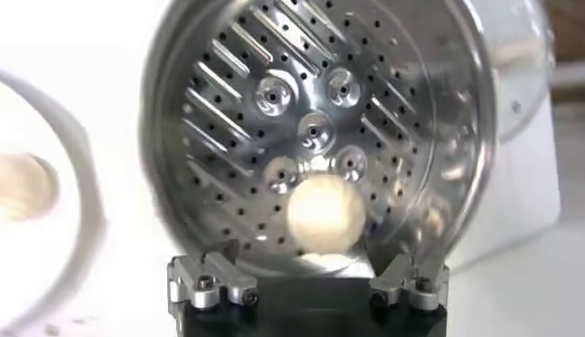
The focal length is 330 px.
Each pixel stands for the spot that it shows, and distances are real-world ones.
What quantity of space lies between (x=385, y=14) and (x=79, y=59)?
347 mm

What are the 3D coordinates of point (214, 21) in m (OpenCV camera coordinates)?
(-0.066, -0.124, 0.277)

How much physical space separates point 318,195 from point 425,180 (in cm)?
13.5

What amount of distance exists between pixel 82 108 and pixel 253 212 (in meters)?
0.25

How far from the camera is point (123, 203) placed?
40.8cm

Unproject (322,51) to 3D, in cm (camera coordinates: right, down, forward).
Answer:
(2.9, -11.1, 31.4)

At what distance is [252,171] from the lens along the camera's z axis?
1.013ft

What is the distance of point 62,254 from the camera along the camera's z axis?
14.70 inches

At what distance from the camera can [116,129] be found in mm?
398

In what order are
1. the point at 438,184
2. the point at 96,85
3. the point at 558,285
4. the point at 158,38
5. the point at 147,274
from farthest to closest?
the point at 558,285 → the point at 147,274 → the point at 96,85 → the point at 438,184 → the point at 158,38

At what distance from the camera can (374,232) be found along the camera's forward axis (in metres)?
0.35

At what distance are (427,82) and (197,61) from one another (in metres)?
0.24

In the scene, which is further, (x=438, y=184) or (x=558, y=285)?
(x=558, y=285)

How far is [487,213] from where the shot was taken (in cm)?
58.8

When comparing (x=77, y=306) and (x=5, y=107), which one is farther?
(x=77, y=306)

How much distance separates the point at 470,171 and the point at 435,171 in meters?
0.04

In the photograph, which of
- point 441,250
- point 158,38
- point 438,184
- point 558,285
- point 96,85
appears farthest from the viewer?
point 558,285

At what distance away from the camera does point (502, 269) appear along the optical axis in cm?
54.1

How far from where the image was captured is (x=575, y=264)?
508mm

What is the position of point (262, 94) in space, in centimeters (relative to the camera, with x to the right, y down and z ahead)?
(-2.8, -6.7, 30.0)

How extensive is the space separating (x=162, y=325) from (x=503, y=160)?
61.1cm

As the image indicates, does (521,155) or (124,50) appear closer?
(124,50)

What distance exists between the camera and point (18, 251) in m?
0.37
